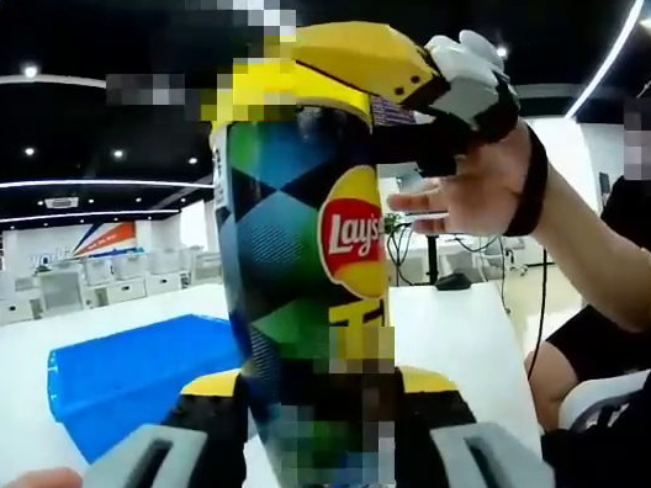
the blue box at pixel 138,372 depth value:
23.3 cm
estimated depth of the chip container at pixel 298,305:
7.2 cm
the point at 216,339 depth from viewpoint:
29.9 cm
